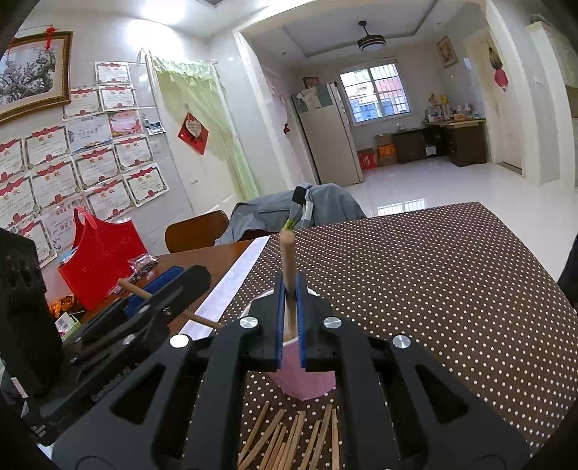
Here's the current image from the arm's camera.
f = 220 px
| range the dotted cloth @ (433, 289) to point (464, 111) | 4.1 m. |
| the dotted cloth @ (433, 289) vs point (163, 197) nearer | The dotted cloth @ (433, 289). |
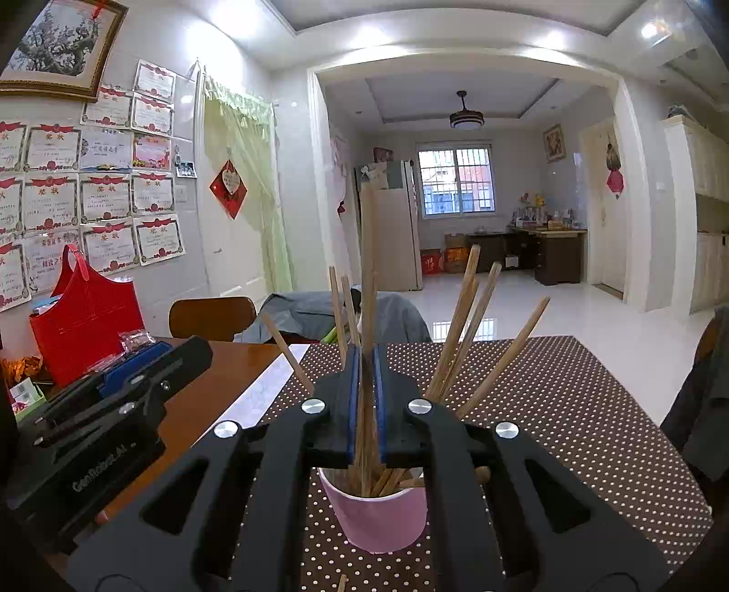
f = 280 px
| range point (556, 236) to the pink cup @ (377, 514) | 3.7 m. |
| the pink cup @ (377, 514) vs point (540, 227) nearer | The pink cup @ (377, 514). |
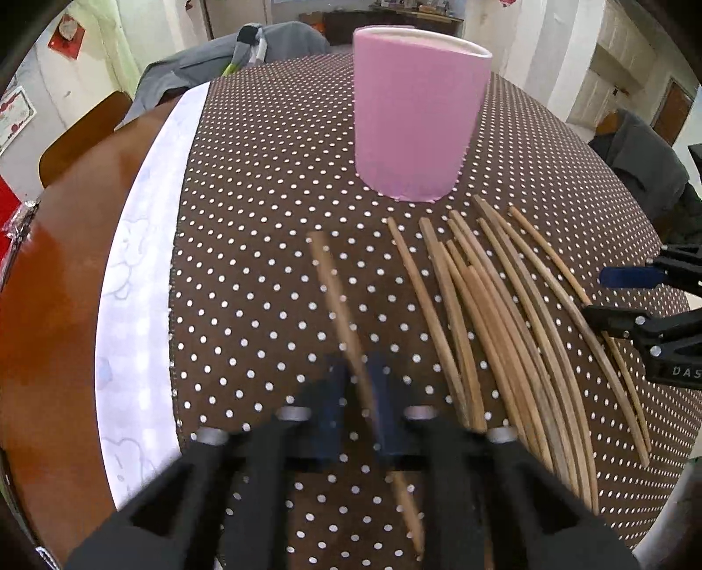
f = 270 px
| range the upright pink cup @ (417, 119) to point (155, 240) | 0.2 m. |
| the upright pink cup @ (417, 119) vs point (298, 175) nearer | The upright pink cup @ (417, 119). |
